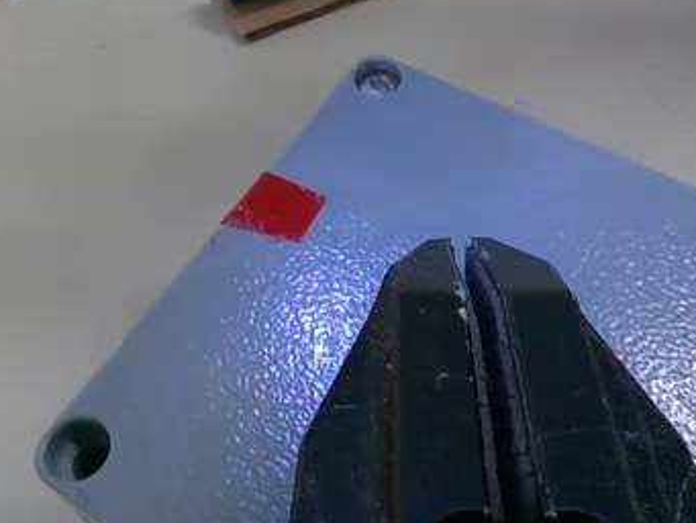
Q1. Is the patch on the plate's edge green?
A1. No, the patch on the plate's edge is red.

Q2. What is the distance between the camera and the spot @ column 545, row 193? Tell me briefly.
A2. It's about 4.4 in away.

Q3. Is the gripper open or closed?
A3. The gripper looks closed, with its two black fingers together.

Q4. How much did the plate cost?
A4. I can't tell the plate's price from the photo.

